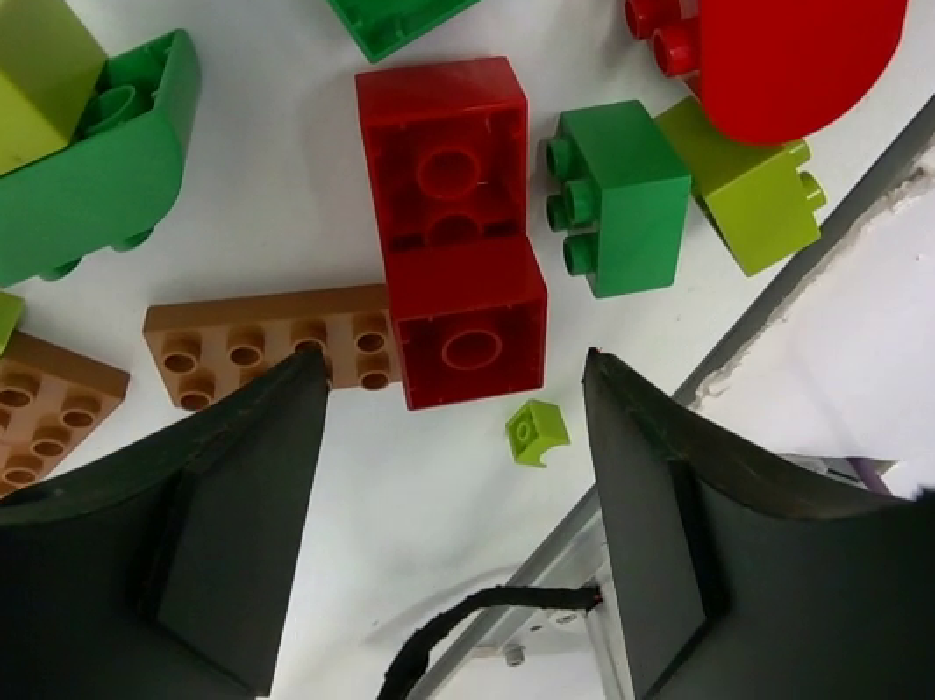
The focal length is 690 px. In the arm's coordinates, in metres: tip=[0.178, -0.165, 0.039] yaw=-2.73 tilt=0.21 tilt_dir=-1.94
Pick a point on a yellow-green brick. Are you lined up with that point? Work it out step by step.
Yellow-green brick: pixel (7, 60)
Going straight down, the gripper lands at: (452, 364)
Offset right in the image: about -0.064 m
Offset up in the image: about 0.069 m
Image right, in the arm's axes = (cos(yaw), sin(yaw)) = (cos(-2.73), sin(-2.73)) = (-0.916, -0.400)
Image up, in the arm's axes = (-sin(yaw), cos(yaw)) = (0.400, -0.916)
Move = offset right * image right + offset up * image up = -0.064 * (-0.916, -0.400) + 0.069 * (0.400, -0.916) = (0.086, -0.038) m
Goal = tip + move = (0.178, -0.165) + (0.086, -0.038) = (0.264, -0.203) m
Length of the move = sqrt(0.086^2 + (-0.038)^2) = 0.094 m
Lined up (within 0.02 m)? 0.094 >= 0.02, so no
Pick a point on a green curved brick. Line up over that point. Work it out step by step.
Green curved brick: pixel (97, 195)
Going straight down, the gripper lands at: (452, 364)
Offset right in the image: about -0.058 m
Offset up in the image: about 0.046 m
Image right, in the arm's axes = (cos(yaw), sin(yaw)) = (cos(-2.73), sin(-2.73)) = (-0.916, -0.400)
Image up, in the arm's axes = (-sin(yaw), cos(yaw)) = (0.400, -0.916)
Move = offset right * image right + offset up * image up = -0.058 * (-0.916, -0.400) + 0.046 * (0.400, -0.916) = (0.072, -0.019) m
Goal = tip + move = (0.178, -0.165) + (0.072, -0.019) = (0.250, -0.184) m
Length of the move = sqrt(0.072^2 + (-0.019)^2) = 0.074 m
Lined up before moving (within 0.02 m)? 0.074 >= 0.02, so no
